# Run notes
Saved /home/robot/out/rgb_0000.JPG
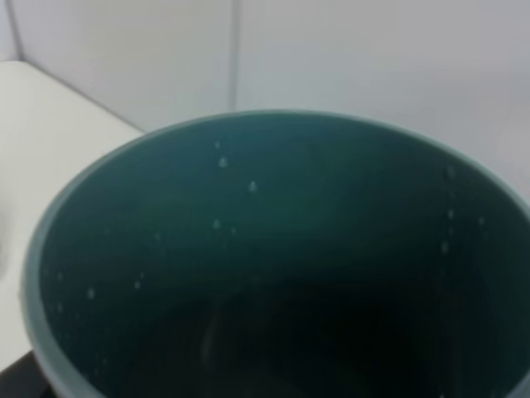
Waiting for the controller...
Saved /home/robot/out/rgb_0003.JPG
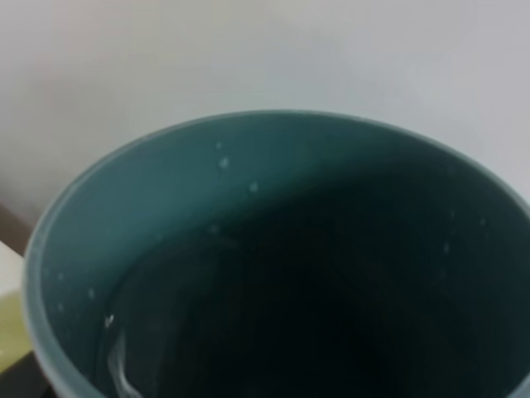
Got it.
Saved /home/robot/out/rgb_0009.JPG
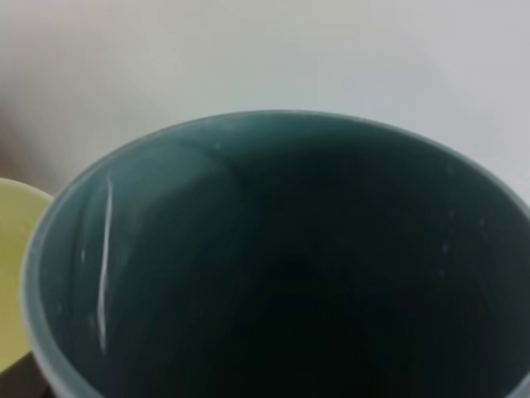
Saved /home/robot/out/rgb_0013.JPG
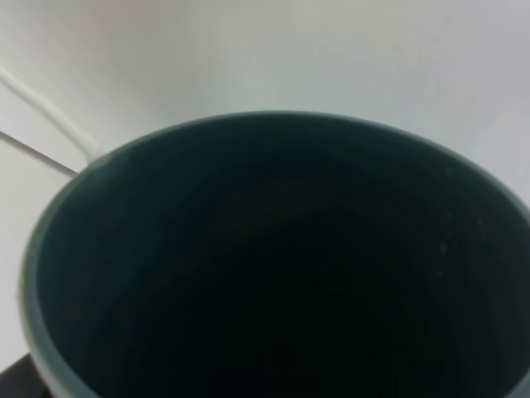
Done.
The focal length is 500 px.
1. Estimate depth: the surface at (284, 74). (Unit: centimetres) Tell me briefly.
Maybe 29.7 cm.
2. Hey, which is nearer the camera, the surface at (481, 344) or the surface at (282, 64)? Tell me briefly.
That's the surface at (481, 344).
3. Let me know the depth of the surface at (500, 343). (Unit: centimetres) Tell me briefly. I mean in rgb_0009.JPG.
Maybe 10.0 cm.
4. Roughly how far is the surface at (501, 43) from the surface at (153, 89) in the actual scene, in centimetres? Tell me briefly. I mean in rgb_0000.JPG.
About 34.3 cm, straight-line.
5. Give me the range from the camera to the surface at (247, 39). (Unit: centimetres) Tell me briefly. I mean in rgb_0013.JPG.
Maybe 29.0 cm.
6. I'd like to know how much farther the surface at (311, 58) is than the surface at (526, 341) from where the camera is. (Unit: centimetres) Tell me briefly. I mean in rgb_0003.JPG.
That's about 21.3 cm.
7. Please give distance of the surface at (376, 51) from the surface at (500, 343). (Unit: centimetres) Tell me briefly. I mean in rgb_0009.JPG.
I get 21.6 cm.
